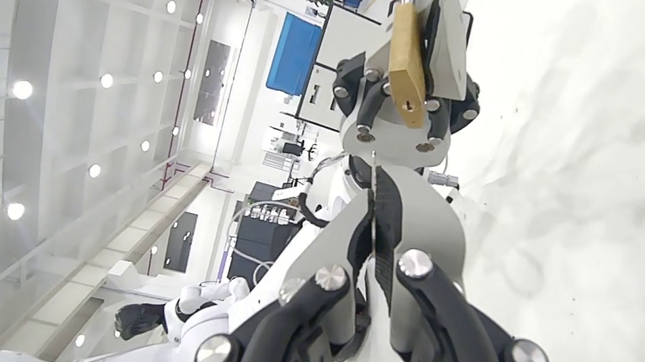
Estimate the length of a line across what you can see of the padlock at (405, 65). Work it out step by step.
Actual size ≈ 5.2 cm
Endpoints: (399, 2), (411, 128)
Size in the image = √((411 - 399)² + (128 - 2)²) = 127 px
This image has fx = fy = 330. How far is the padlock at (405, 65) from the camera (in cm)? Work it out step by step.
Distance = focal length · actual size / size in the image = 330 · 5.2 / 127 = 13.5 cm
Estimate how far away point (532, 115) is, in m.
0.303
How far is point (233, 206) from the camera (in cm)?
564.1
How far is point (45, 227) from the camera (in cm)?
354.9
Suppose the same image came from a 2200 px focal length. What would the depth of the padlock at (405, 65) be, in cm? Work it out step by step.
Distance = focal length · actual size / size in the image = 2200 · 5.2 / 127 = 90.1 cm
